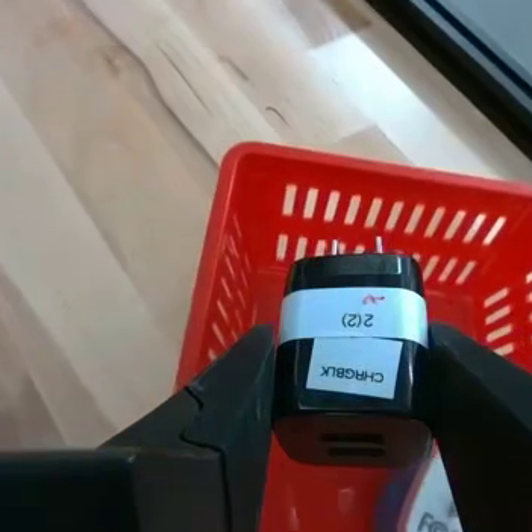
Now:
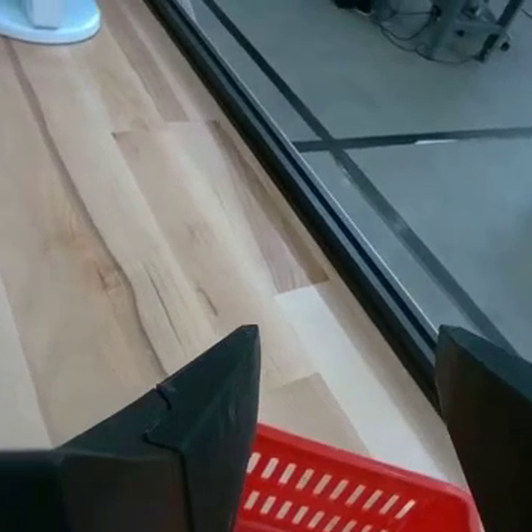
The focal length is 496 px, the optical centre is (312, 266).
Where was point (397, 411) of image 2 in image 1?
[473, 153]
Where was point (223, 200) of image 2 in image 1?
out of view
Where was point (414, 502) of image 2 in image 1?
[502, 219]
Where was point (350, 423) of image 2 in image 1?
hidden
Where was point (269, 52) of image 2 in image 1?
out of view
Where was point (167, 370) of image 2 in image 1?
[204, 145]
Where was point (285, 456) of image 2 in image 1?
[345, 187]
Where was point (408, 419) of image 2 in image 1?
[486, 160]
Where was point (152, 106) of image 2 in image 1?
out of view
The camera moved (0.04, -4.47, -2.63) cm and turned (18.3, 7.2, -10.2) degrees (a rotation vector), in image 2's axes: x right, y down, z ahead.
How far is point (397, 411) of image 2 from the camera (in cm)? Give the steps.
In image 1: (473, 153)
Lens distortion: small
Without the rotation = (473, 153) rotated by (-18.3, -7.2, 10.2) degrees = (407, 337)
Disparity in y = 337 − 411 = -74 px
Pixels from centre = 337 − 266 = 71 px
Depth = (focal length × move down − pixels from centre × move ahead) ÷ disparity = (496 × (-4.47) − 71 × (-2.63)) ÷ (-74) = (-2217.12 − (-186.73)) ÷ (-74) = -2030.39 ÷ (-74) = 27.4 cm
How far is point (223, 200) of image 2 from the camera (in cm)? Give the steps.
In image 1: out of view, so can't triangulate
Depth ≈ 33.6 cm
